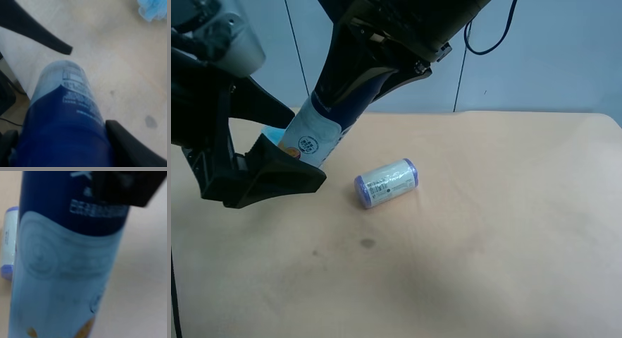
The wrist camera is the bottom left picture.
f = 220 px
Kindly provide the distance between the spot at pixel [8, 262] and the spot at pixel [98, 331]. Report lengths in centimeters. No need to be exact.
18 centimeters.
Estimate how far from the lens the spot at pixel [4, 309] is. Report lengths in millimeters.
369 millimeters.
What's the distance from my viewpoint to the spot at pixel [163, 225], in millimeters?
432 millimeters.
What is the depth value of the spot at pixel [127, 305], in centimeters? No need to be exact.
37 centimeters.
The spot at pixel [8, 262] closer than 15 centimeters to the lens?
No.
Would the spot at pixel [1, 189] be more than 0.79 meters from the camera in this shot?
No.
